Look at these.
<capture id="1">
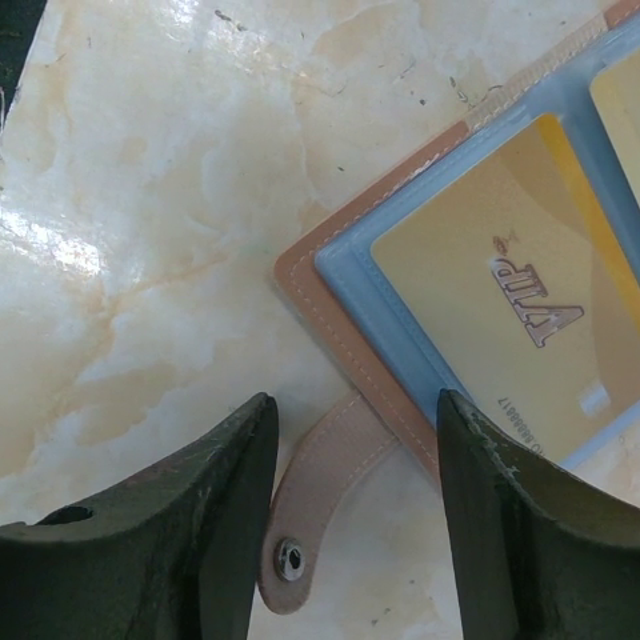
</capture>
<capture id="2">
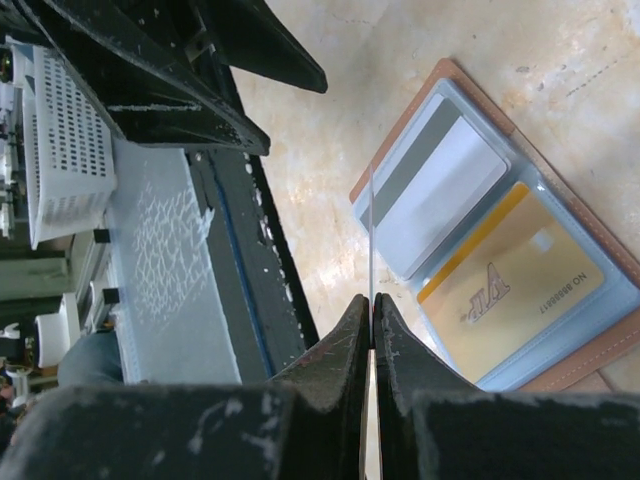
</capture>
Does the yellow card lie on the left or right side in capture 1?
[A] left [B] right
[B]
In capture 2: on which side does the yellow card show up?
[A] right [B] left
[A]
